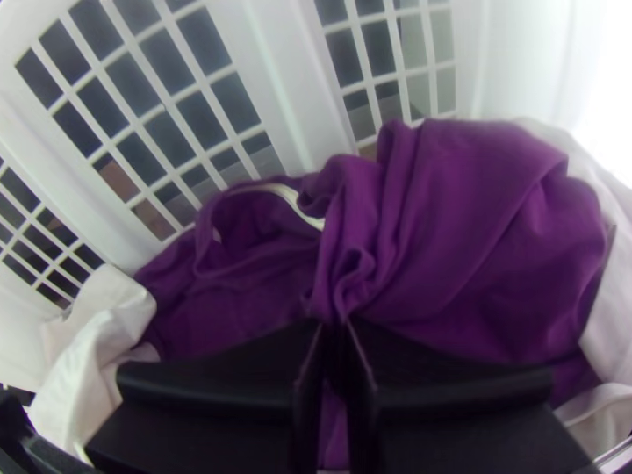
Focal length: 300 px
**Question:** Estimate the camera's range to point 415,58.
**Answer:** 15.0 centimetres

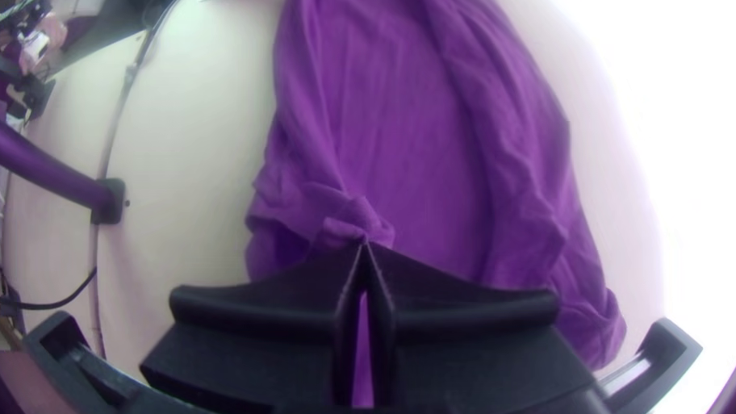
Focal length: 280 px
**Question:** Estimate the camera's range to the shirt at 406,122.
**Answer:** 23.0 centimetres

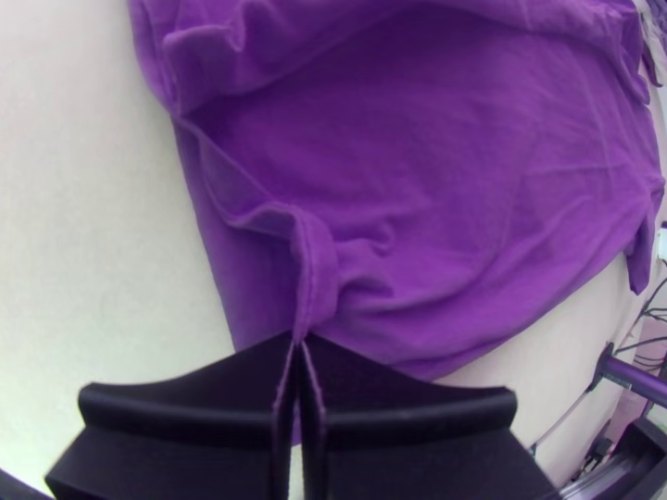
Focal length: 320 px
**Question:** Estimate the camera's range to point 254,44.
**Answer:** 9.4 centimetres

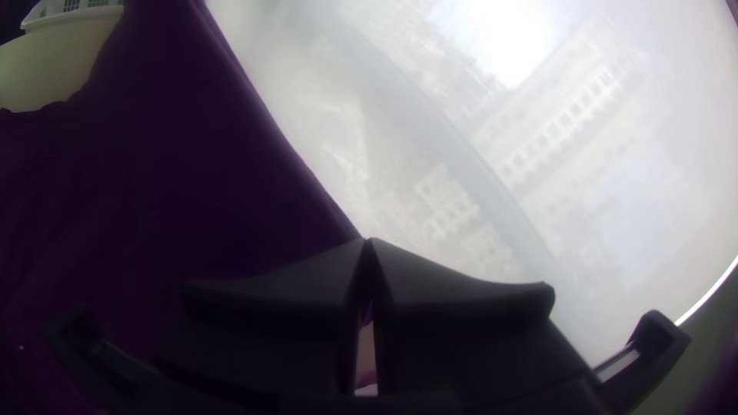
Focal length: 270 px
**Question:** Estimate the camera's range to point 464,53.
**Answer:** 43.0 centimetres

